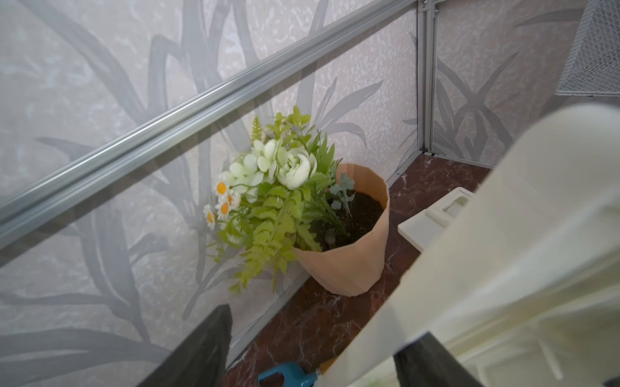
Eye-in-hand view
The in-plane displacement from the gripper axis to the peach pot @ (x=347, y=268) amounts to 5.9 cm to the right and 15.9 cm down.
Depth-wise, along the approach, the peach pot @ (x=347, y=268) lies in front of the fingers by 18.5 cm.
